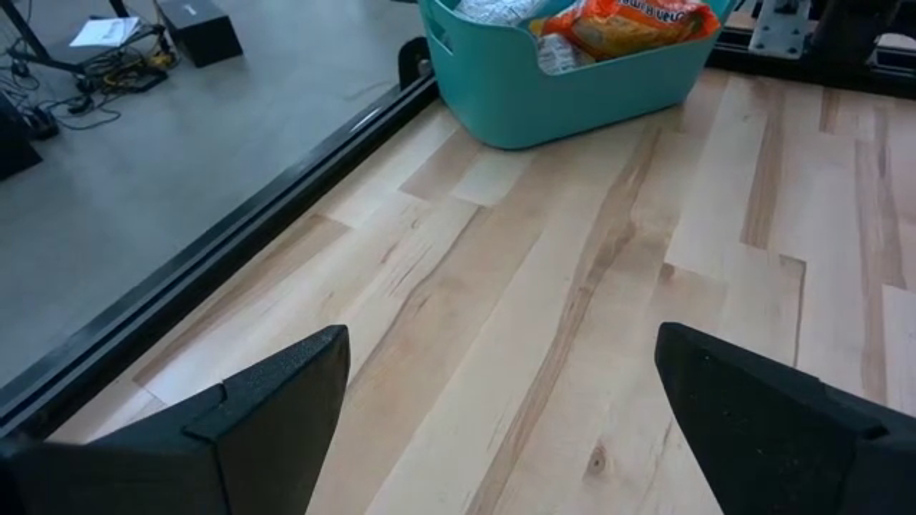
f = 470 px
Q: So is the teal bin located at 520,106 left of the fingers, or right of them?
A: right
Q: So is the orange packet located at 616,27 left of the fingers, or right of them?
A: right
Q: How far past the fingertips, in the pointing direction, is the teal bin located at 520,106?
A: about 12.1 in
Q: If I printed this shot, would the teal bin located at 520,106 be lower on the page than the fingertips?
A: no
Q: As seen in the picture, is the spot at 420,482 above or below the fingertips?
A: below
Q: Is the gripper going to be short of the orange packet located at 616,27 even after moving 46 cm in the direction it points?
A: no
